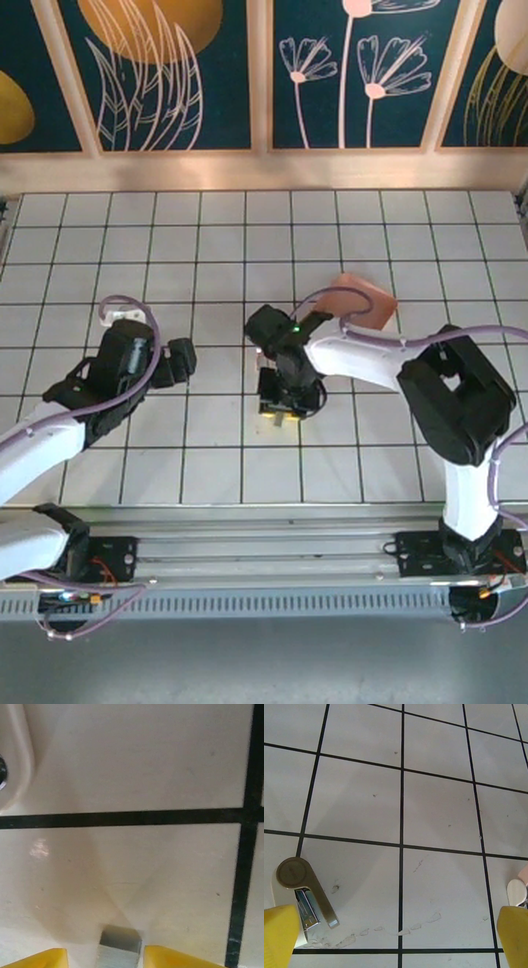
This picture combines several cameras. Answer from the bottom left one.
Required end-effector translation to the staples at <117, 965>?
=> Right: 0.4 centimetres; down: 0.2 centimetres; forward: 0.1 centimetres.
